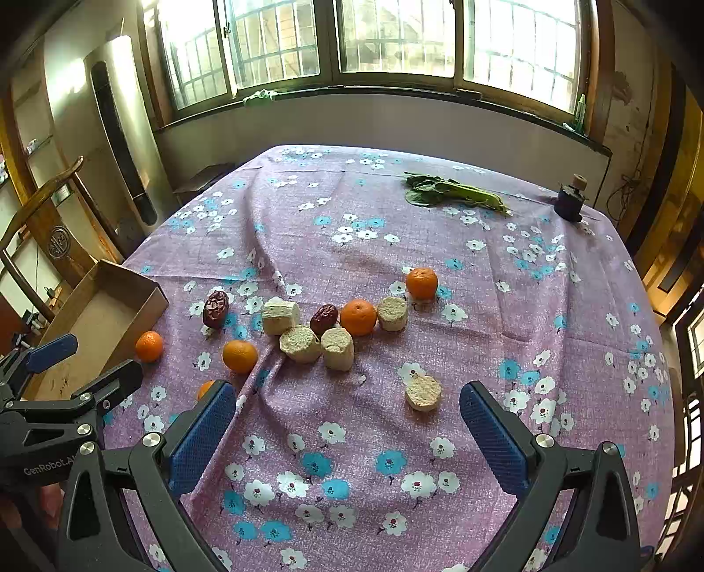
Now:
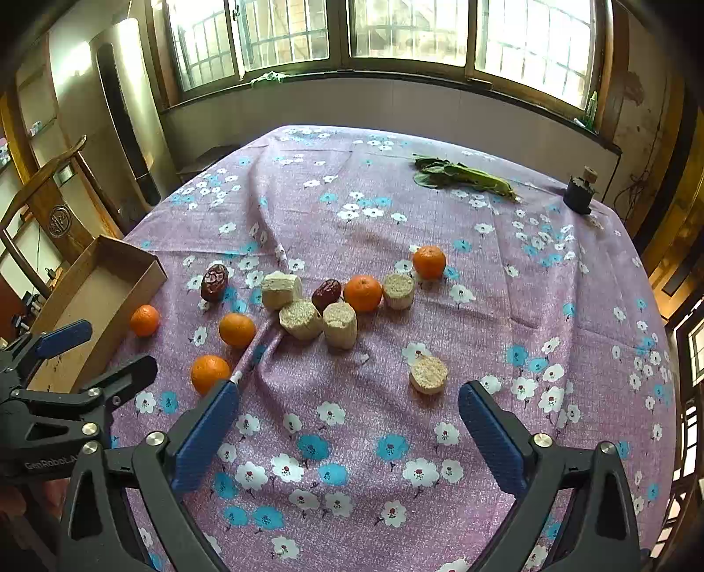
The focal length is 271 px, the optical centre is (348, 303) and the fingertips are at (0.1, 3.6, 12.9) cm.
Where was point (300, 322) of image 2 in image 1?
[300, 347]
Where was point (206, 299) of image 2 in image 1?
[208, 325]
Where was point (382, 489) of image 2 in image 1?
[383, 502]
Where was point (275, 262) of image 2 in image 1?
[273, 287]
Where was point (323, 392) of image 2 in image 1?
[324, 412]
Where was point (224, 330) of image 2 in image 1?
[228, 355]
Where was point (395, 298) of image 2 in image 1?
[390, 320]
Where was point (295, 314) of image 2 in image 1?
[295, 340]
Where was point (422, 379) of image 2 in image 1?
[417, 397]
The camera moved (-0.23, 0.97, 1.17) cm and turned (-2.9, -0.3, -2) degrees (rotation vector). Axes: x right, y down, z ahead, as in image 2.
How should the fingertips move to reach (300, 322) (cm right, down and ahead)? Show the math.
Match in image 1: (300, 347)
Lens distortion: small
With the camera's turn undone = (300, 347) rotated by (2.9, 0.3, 2) degrees = (301, 331)
Shift in y = 331 - 322 = 9 px, too small to triangulate
Estimated depth ≈ 21.6 cm
Right of the camera = (x - centre x) * depth / focal length = (300 - 348) * 21.6 / 271 = -3.8 cm
Down from the camera = (y - centre y) * depth / focal length = (322 - 303) * 21.6 / 271 = 1.5 cm
Offset = (right, down, depth) - fingertips = (-3.8, 1.5, 21.6) - (0.1, 3.6, 12.9) = (-3.9, -2.1, 8.7) cm
Would closing now pinch that exact spot? no
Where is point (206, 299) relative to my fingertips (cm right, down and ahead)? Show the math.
Match in image 1: (208, 325)
Lens distortion: too large to triangulate
Estimated depth ≈ 25.4 cm
Right of the camera ≈ -14.7 cm
Down from the camera ≈ -0.4 cm
Offset = (right, down, depth) - fingertips = (-14.7, -0.4, 25.4) - (0.1, 3.6, 12.9) = (-14.8, -4.0, 12.5) cm
Would closing now pinch that exact spot? no
